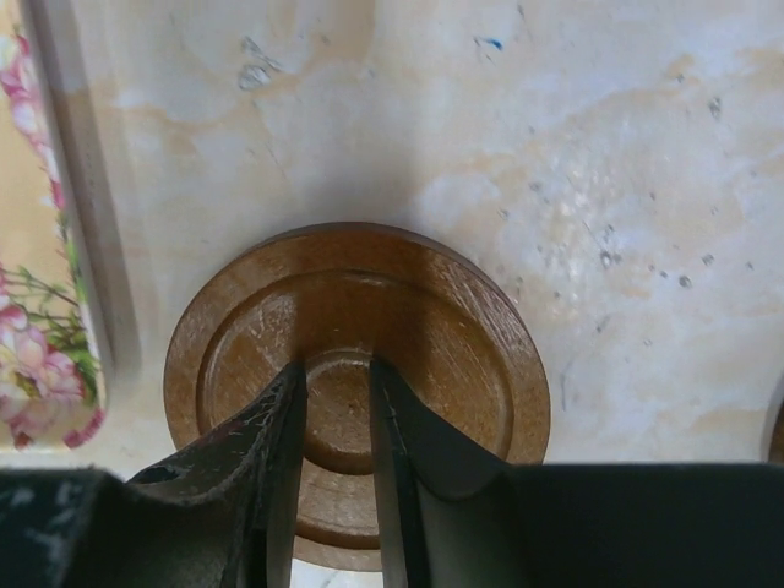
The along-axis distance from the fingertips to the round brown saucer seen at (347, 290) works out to 1.1 centimetres.
